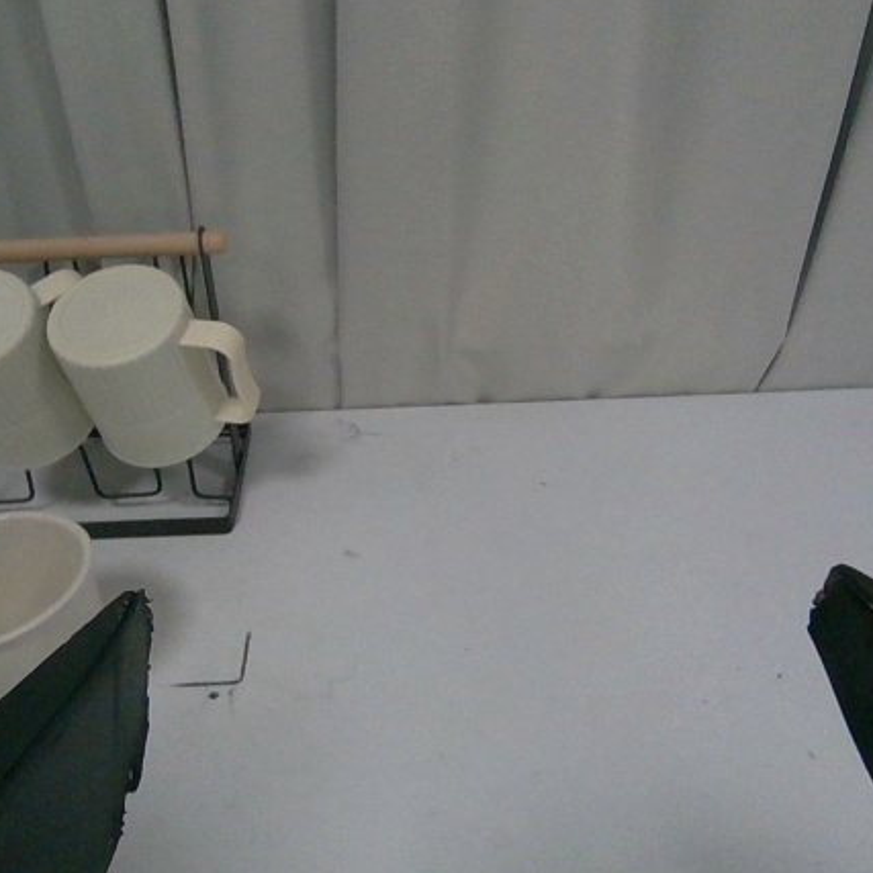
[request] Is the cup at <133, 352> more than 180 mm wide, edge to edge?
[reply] no
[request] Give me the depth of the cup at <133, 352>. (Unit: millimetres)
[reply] roughly 421 mm
